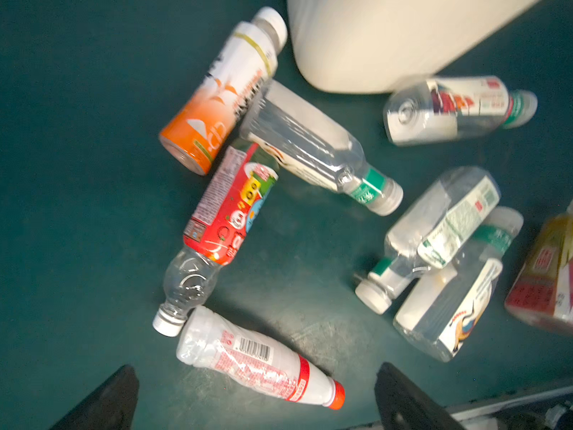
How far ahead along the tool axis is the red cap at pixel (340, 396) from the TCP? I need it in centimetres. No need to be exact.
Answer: 11 cm along the approach axis.
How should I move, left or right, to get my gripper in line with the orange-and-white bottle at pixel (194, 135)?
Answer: Left!
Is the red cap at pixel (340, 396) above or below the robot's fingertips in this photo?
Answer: In the photo, the red cap at pixel (340, 396) is below the robot's fingertips.
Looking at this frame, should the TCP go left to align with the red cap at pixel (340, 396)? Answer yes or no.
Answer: No.
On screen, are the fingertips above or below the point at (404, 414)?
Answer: The fingertips appear above the point at (404, 414) in the shot.
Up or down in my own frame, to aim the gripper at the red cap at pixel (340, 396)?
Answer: For pointing at the red cap at pixel (340, 396), the required vertical shift in the gripper's frame is down.
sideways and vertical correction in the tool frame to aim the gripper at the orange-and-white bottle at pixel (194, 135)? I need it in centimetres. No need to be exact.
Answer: Move the gripper 6 cm to the left and 6 cm up.
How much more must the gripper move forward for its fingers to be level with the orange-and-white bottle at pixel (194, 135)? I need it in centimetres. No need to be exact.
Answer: Approximately 20 cm.
